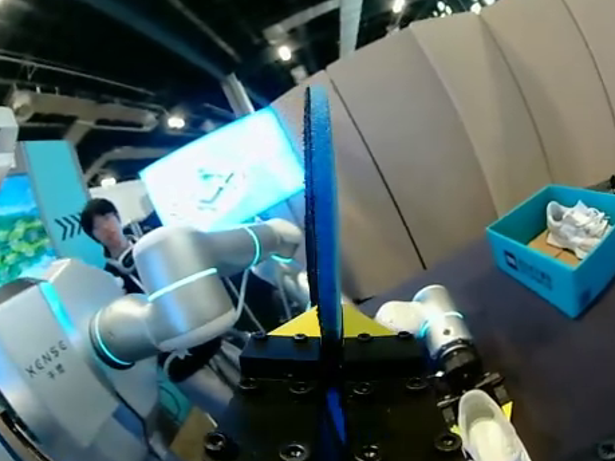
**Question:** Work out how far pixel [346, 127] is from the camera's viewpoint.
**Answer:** 1.85 metres

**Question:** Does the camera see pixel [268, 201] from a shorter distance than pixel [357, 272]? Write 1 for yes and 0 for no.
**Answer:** 1

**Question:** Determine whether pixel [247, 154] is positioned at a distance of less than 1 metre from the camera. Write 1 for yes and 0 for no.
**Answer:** 0

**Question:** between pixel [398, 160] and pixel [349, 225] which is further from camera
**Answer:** pixel [349, 225]

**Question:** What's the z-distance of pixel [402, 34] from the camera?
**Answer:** 1.49 metres

